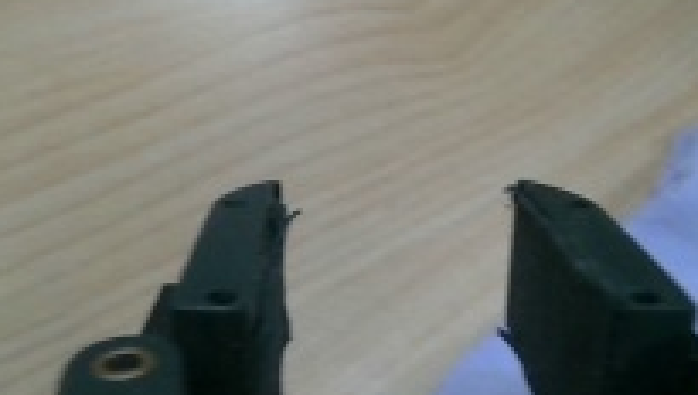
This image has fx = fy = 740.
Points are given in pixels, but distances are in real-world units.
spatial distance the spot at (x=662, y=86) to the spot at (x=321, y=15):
11 cm
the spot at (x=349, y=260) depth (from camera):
18 cm
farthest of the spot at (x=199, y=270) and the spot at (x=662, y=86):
The spot at (x=662, y=86)
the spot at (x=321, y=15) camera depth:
23 cm
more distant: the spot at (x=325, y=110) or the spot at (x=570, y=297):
The spot at (x=325, y=110)
